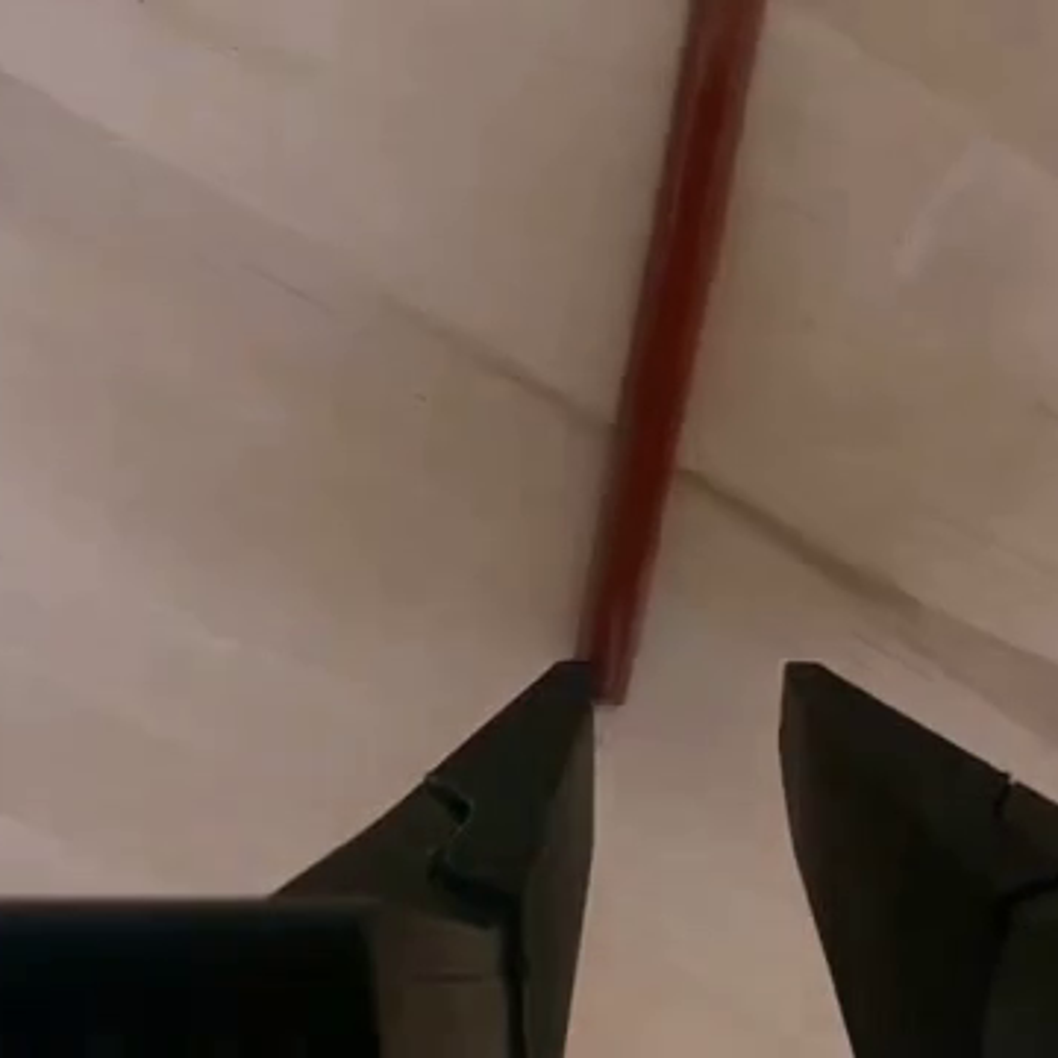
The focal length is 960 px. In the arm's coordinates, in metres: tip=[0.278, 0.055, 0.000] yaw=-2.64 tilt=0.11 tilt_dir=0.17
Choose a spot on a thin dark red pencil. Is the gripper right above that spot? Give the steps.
Thin dark red pencil: pixel (659, 351)
Spot straight below the gripper: (699, 677)
Error right in the image: about -0.005 m
Error up in the image: about 0.038 m
Image right, in the arm's axes = (cos(yaw), sin(yaw)) = (cos(-2.64), sin(-2.64)) = (-0.877, -0.481)
Image up, in the arm's axes = (-sin(yaw), cos(yaw)) = (0.481, -0.877)
Move = error right * image right + error up * image up = -0.005 * (-0.877, -0.481) + 0.038 * (0.481, -0.877) = (0.023, -0.031) m
New position = tip + move = (0.278, 0.055) + (0.023, -0.031) = (0.301, 0.024) m
Distance to move = sqrt(0.023^2 + (-0.031)^2) = 0.039 m
Lined up (within 0.02 m)? 0.039 >= 0.02, so no
